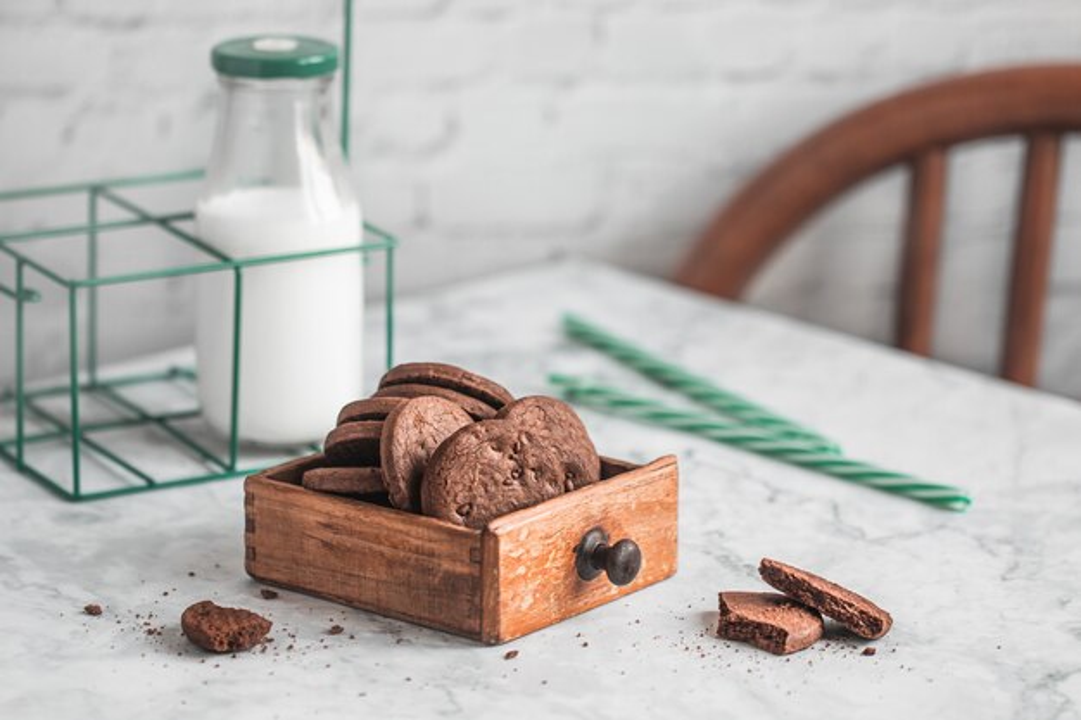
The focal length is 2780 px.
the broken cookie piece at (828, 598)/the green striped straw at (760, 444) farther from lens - the green striped straw
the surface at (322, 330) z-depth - 996 mm
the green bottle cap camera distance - 964 mm
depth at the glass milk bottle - 977 mm
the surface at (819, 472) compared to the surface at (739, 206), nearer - the surface at (819, 472)
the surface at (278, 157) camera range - 985 mm
